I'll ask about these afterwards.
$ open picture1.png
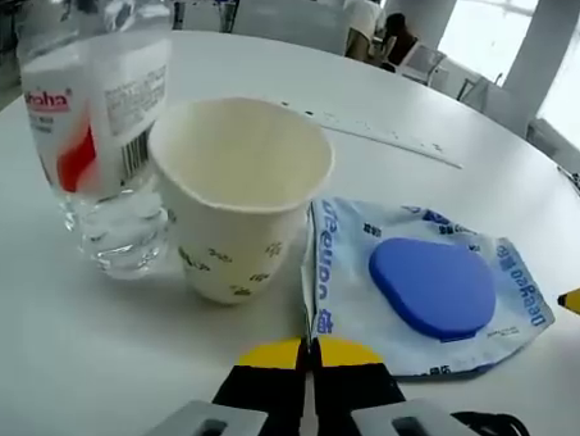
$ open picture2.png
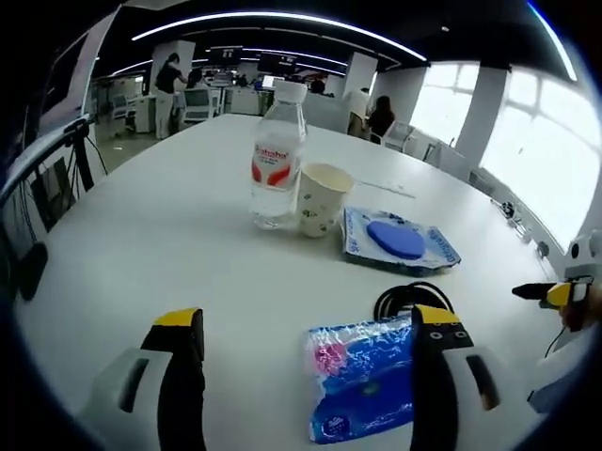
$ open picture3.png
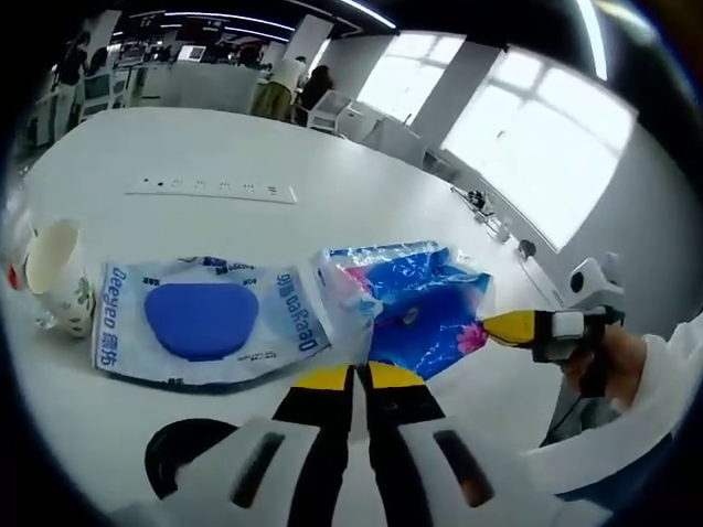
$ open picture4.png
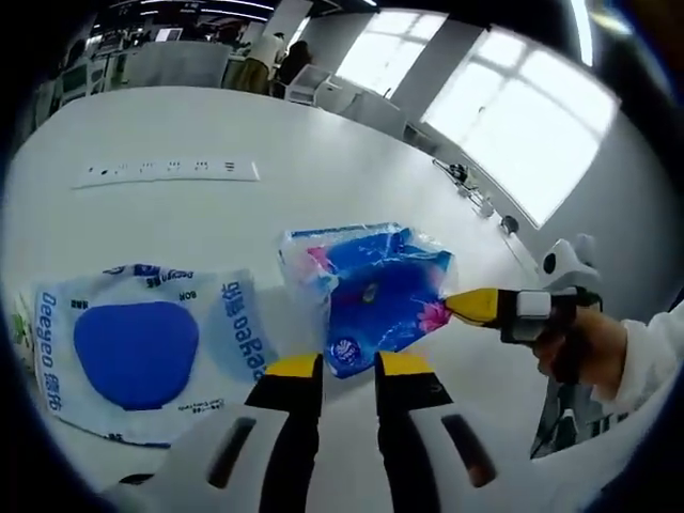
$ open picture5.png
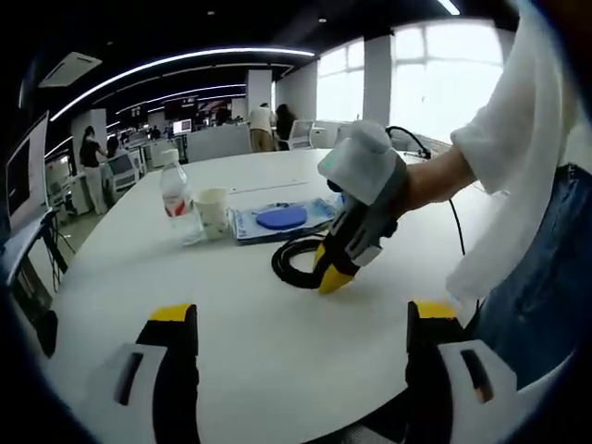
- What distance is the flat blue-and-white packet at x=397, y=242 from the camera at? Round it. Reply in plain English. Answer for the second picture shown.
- From the lens, the flat blue-and-white packet at x=397, y=242 is about 0.27m away.
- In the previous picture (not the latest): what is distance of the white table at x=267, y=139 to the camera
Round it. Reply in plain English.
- From the lens, the white table at x=267, y=139 is about 0.38m away.
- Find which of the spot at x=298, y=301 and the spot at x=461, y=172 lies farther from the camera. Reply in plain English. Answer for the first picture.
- Looking at the spot at x=298, y=301 and the spot at x=461, y=172, the one further back is the spot at x=461, y=172.
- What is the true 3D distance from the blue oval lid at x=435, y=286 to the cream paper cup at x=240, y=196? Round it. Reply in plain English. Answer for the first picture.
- distance from the blue oval lid at x=435, y=286 to the cream paper cup at x=240, y=196 is roughly 0.13m
